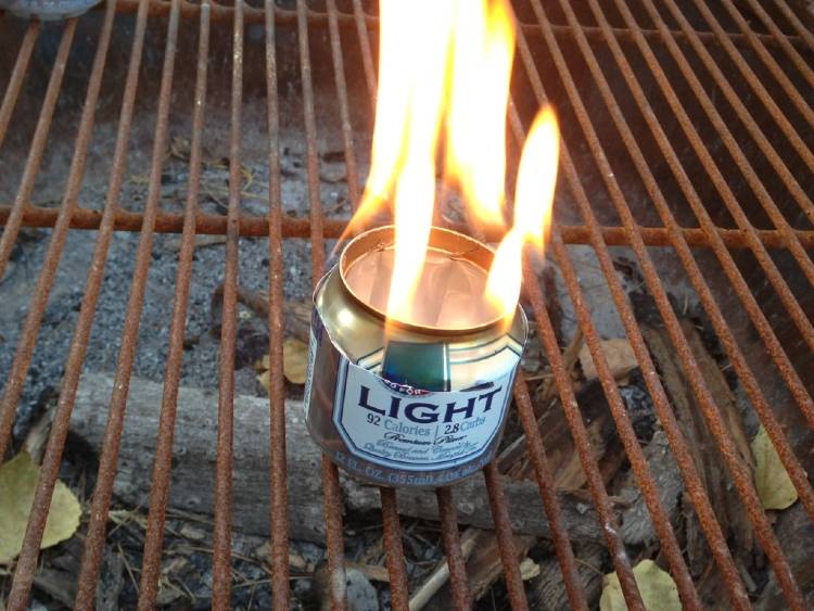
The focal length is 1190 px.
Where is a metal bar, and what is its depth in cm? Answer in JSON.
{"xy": [441, 495], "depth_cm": 37.4}
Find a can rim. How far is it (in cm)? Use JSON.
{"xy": [436, 242], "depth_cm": 37.2}
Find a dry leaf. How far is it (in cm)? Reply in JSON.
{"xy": [771, 474], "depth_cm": 49.1}
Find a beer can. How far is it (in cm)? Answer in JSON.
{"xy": [408, 379], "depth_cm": 32.7}
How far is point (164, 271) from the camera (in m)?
0.60
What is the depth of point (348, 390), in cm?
33.8
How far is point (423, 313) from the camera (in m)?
0.37
